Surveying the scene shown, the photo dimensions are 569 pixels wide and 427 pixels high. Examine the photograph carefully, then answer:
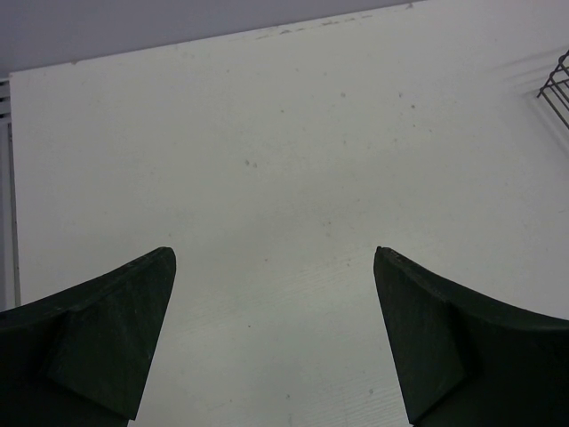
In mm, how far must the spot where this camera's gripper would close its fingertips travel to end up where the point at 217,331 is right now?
279

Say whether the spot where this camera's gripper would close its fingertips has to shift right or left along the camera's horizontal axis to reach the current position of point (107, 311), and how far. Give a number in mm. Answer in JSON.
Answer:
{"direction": "left", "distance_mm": 43}

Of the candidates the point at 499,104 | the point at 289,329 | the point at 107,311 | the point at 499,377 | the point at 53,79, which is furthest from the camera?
the point at 499,104

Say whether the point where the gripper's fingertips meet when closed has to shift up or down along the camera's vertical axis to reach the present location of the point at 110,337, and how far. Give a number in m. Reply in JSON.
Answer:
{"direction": "down", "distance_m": 0.017}

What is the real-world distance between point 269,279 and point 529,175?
0.397 meters

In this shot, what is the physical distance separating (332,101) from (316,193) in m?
0.152

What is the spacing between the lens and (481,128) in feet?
1.688

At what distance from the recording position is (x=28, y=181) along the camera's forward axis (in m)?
0.444

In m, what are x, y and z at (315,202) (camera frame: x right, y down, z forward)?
(0.037, -0.021, 0.456)

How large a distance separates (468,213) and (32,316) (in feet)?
1.613

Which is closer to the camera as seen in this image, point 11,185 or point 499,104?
point 11,185

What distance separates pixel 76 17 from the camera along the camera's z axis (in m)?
0.456

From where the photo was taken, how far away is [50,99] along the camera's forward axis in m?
0.487

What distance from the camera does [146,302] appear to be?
4.75 inches

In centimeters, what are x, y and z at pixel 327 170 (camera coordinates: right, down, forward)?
(5.5, -6.5, 47.3)

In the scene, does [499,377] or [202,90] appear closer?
[499,377]

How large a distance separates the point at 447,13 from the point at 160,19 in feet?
1.561

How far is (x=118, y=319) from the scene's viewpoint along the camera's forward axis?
0.101 m

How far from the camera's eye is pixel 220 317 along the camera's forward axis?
399mm

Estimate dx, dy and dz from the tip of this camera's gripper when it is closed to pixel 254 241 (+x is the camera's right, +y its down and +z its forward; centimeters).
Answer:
(-3.4, 1.3, 28.3)

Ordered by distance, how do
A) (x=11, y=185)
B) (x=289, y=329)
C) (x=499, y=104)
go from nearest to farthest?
1. (x=289, y=329)
2. (x=11, y=185)
3. (x=499, y=104)

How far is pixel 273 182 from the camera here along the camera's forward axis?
46.2cm

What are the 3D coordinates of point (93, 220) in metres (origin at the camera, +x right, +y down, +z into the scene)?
(-0.241, 0.003, 0.430)

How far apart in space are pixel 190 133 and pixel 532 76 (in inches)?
21.53

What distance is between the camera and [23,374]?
2.56 inches

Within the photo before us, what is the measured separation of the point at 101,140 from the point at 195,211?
0.169 metres

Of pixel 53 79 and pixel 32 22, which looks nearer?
pixel 32 22
